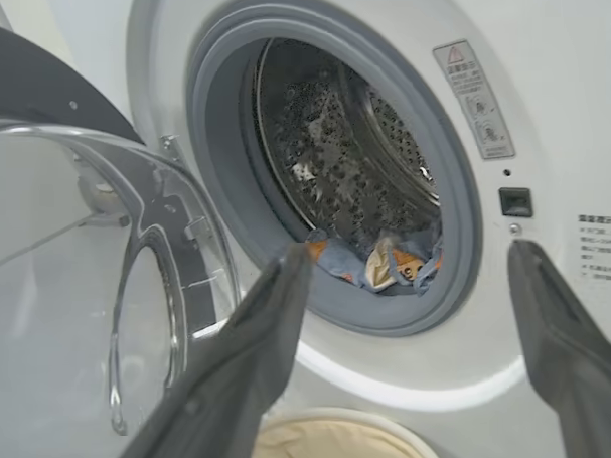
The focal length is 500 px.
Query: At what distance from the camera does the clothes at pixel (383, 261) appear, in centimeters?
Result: 56.7 cm
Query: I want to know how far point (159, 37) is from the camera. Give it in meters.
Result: 0.521 m
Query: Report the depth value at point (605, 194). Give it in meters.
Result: 0.256 m
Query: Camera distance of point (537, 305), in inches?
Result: 3.4 in
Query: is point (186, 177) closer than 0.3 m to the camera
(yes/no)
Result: no
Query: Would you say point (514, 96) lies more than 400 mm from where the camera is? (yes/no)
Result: no
